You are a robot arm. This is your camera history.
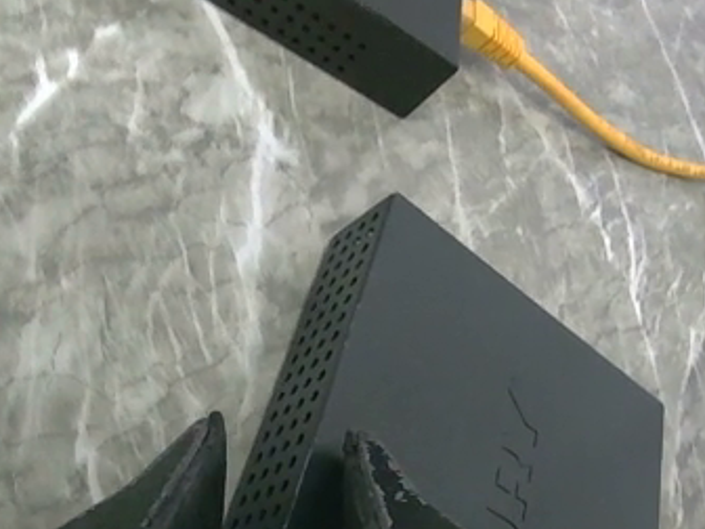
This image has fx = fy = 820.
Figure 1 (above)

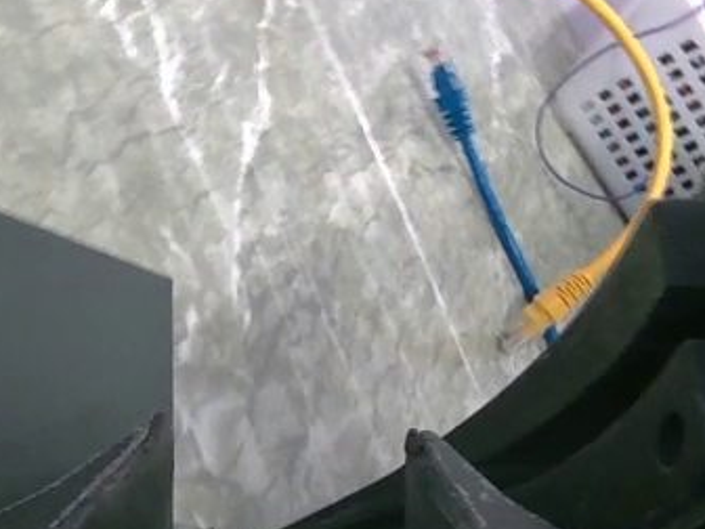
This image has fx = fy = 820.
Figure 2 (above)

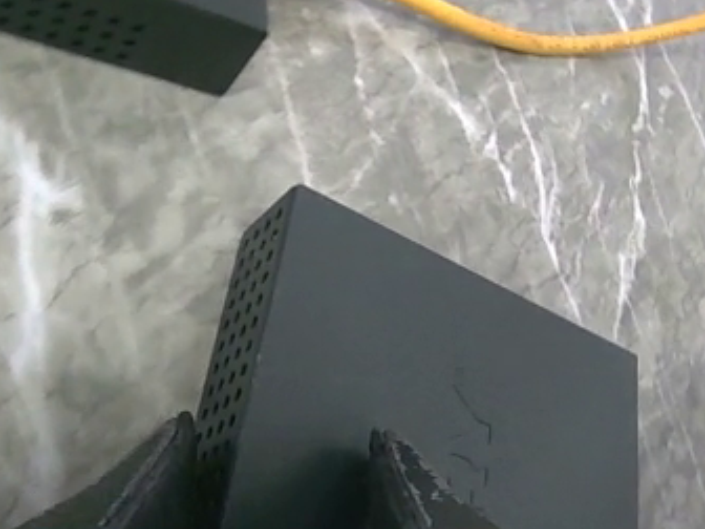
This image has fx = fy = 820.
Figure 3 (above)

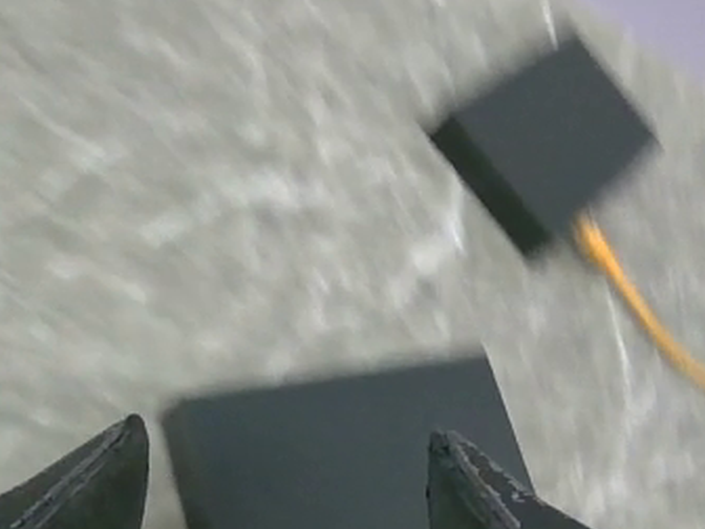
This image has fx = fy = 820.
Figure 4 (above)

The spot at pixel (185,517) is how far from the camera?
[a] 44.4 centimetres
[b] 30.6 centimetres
b
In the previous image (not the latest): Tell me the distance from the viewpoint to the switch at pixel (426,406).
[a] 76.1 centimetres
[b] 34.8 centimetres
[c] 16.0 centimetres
c
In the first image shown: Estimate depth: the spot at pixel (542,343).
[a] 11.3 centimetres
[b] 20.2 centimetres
b
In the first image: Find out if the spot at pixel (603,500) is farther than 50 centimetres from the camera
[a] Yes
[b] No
b
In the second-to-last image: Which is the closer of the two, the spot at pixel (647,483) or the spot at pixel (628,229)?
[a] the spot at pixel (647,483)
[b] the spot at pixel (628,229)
a
